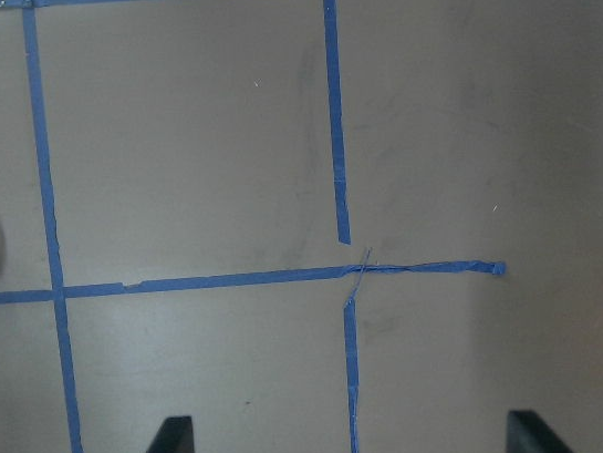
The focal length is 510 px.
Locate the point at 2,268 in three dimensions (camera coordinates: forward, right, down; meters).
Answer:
(0.432, -0.250, 0.035)

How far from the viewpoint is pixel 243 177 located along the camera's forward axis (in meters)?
0.428

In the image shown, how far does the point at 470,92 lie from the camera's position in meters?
0.424

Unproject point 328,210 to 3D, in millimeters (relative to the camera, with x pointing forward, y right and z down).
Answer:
(430, 22, -13)

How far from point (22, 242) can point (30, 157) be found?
70 mm

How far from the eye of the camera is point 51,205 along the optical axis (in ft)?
1.405

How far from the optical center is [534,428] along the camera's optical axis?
0.130m

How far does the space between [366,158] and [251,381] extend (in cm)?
21.4

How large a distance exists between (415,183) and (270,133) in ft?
0.418

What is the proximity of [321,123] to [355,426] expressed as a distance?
263 mm

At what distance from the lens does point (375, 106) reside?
1.392 feet

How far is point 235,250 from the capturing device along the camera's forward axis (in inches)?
17.02

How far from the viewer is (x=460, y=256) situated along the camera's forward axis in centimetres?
43.4

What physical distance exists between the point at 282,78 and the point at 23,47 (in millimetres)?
209

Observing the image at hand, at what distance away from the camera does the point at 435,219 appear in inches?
17.00

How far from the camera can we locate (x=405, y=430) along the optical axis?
0.446 metres

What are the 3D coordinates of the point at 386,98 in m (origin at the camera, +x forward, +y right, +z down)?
(0.424, 0.070, -0.105)

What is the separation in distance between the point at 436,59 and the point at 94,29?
27.7 centimetres
